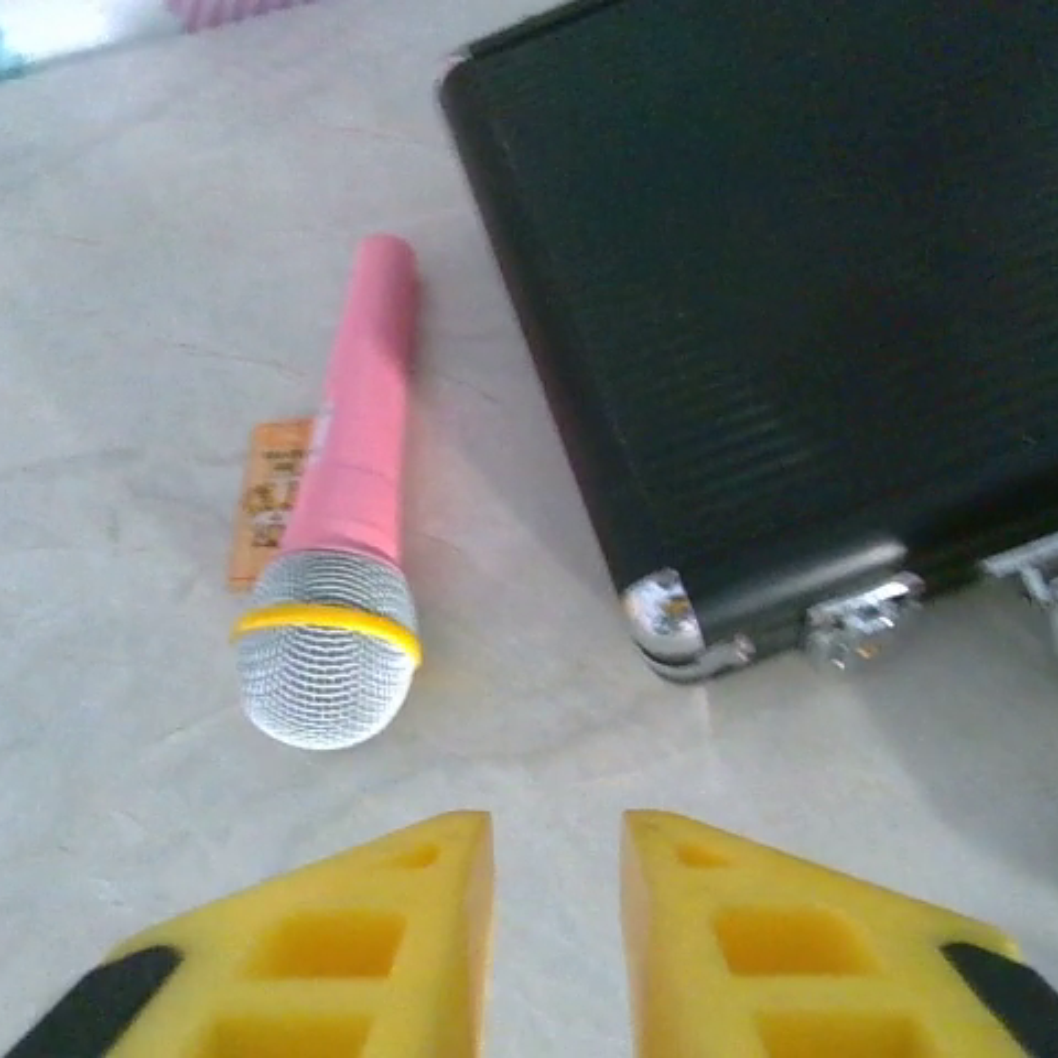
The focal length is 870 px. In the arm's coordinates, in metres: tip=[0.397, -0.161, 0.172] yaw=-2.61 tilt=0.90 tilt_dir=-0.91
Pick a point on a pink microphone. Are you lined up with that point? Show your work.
Pink microphone: pixel (344, 519)
Spot straight below the gripper: (651, 900)
Error right in the picture ≈ -0.080 m
Error up in the picture ≈ 0.100 m
Picture right, in the arm's axes = (cos(yaw), sin(yaw)) = (cos(-2.61), sin(-2.61)) = (-0.862, -0.507)
Picture up, in the arm's axes = (-sin(yaw), cos(yaw)) = (0.507, -0.862)
Move = error right * picture right + error up * picture up = -0.080 * (-0.862, -0.507) + 0.100 * (0.507, -0.862) = (0.120, -0.046) m
New position = tip + move = (0.397, -0.161) + (0.120, -0.046) = (0.517, -0.207) m
Distance to move = sqrt(0.120^2 + (-0.046)^2) = 0.129 m
Lined up (within 0.02 m)? 0.129 >= 0.02, so no
